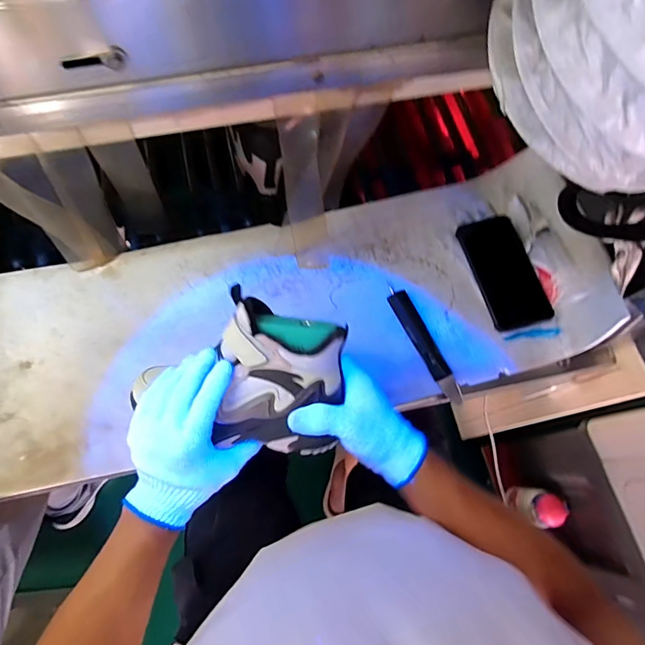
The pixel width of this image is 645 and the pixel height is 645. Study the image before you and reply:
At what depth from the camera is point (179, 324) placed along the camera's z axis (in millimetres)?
567

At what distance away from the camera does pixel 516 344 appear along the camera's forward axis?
580 millimetres

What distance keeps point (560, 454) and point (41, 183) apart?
1.019m

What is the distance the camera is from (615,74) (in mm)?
290

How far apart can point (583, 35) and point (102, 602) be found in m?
0.588

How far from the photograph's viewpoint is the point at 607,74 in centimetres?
29.3

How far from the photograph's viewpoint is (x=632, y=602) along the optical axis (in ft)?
2.512

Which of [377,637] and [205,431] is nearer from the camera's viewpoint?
[377,637]

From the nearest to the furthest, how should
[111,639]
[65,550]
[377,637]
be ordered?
[377,637] → [111,639] → [65,550]

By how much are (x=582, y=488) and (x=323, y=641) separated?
789 millimetres

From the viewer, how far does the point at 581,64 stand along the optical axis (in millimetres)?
298

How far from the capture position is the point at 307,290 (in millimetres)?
594

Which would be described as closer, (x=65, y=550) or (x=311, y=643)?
(x=311, y=643)

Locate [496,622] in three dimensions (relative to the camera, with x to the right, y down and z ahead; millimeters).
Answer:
(107, 187, 265)

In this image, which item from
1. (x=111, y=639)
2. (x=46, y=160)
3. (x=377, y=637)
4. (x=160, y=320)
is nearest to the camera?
(x=377, y=637)

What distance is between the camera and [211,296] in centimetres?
58.0

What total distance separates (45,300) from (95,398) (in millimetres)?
163

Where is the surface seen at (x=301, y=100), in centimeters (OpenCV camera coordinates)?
(-2.4, -23.0, 44.3)

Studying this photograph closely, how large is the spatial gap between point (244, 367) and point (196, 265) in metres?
0.227

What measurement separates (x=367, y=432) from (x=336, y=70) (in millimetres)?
358

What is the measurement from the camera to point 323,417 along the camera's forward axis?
415 mm

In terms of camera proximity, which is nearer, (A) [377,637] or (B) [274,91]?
(A) [377,637]

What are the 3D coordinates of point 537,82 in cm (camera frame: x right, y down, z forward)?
(16.0, -18.0, 32.8)
